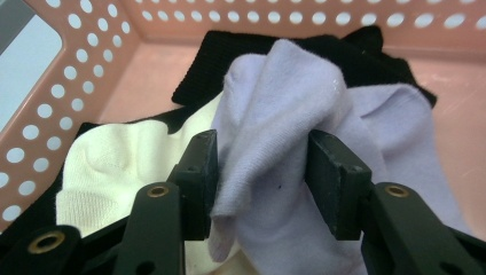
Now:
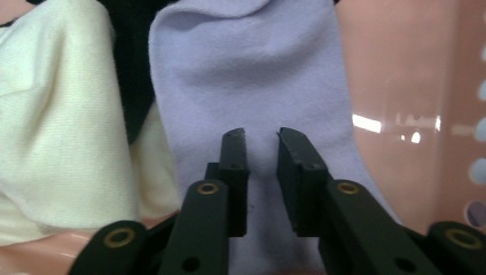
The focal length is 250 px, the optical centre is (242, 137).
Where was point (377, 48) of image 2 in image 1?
[466, 144]
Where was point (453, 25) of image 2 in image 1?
out of view
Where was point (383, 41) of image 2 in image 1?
[470, 139]
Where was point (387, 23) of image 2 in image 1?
[471, 124]
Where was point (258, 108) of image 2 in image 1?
hidden
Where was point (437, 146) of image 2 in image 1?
out of view
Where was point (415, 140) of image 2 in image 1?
out of view
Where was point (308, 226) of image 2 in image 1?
on the gripper
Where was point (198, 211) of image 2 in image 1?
on the gripper
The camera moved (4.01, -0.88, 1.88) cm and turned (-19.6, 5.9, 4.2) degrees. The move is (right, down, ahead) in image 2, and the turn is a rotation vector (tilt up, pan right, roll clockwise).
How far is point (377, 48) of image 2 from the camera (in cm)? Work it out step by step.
Same point in image 1: (466, 144)
Lens distortion: small
With the camera's turn undone = (466, 144) rotated by (19.6, -5.9, -4.2) degrees = (432, 43)
Disparity in x = 432 − 377 = 55 px
Pixels from centre = 432 − 242 = 190 px
Depth = (focal length × move right − pixels from centre × move ahead) ÷ disparity = (250 × 4.01 − 190 × 1.88) ÷ 55 = (1002.5 − 357.2) ÷ 55 = 645.3 ÷ 55 = 11.7 cm
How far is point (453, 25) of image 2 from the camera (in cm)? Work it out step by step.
Same point in image 1: out of view, so can't triangulate
Depth ≈ 11.3 cm
